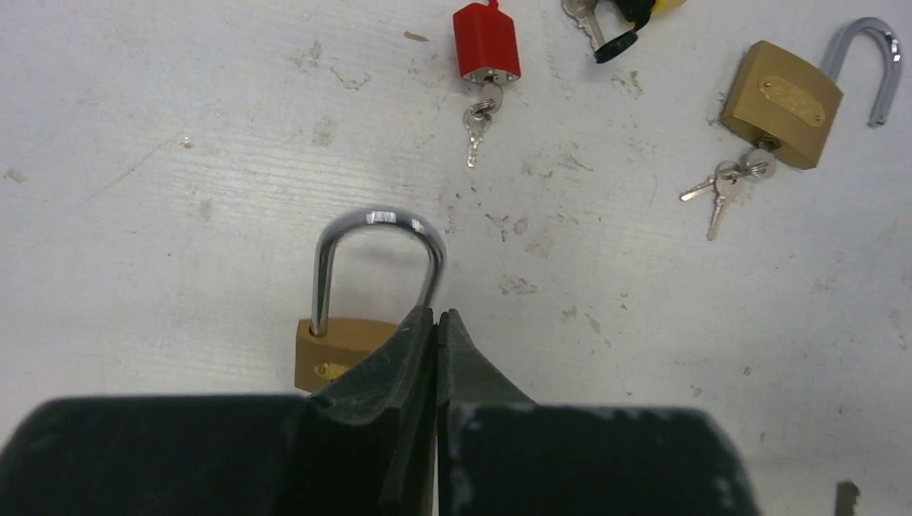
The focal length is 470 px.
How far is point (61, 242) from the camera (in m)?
0.208
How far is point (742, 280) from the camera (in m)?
0.281
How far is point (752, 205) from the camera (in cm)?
28.2
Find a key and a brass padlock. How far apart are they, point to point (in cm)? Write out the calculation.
Key: at (476, 118), depth ~ 24.5 cm
Brass padlock: at (337, 339), depth ~ 20.8 cm
Gap across the image ~ 12.7 cm
Depth gap = 24.5 - 20.8 = 3.7 cm
Distance = sqrt(gap across the image**2 + depth gap**2) = sqrt(12.7**2 + 3.7**2) = 13.2 cm
